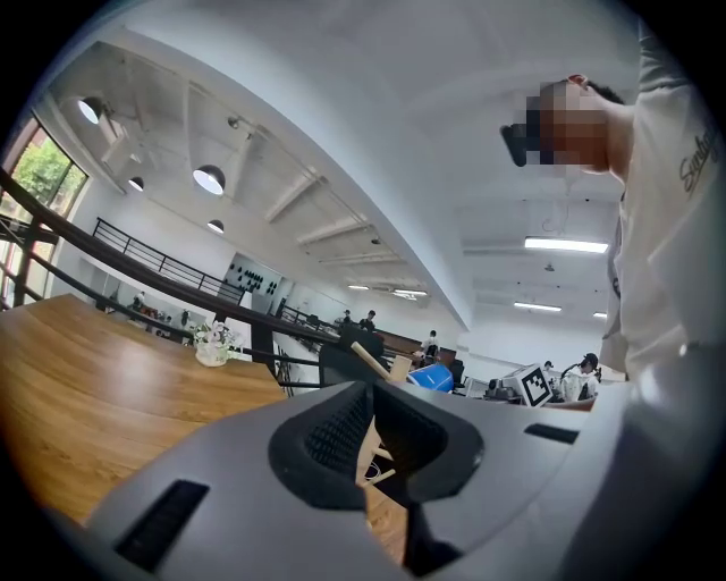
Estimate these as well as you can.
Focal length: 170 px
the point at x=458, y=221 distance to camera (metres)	2.84
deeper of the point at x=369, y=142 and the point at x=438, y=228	point at x=438, y=228
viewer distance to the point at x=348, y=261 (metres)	5.92
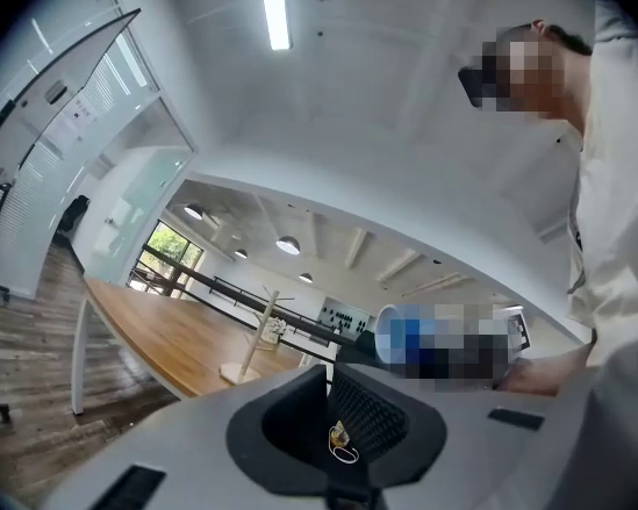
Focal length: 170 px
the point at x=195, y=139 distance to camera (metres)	1.96
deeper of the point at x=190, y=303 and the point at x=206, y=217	point at x=206, y=217
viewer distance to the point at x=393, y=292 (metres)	7.01
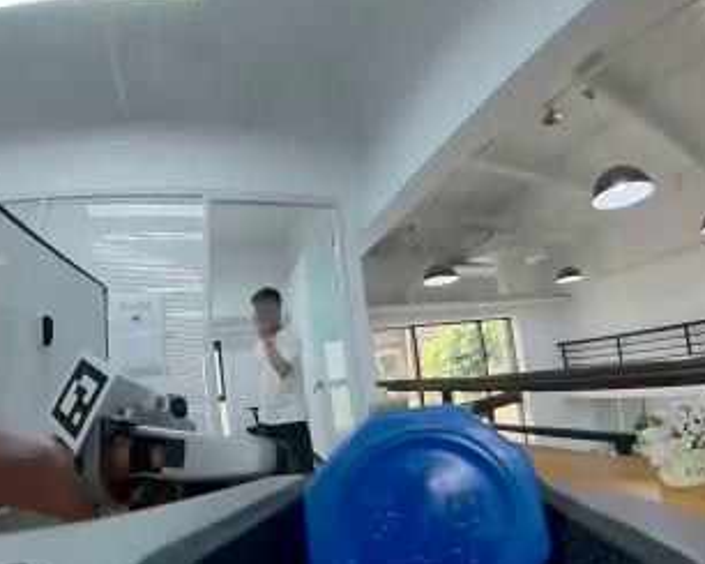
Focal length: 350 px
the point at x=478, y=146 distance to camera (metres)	1.69
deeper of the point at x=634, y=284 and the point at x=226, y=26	point at x=634, y=284
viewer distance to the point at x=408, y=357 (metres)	6.80
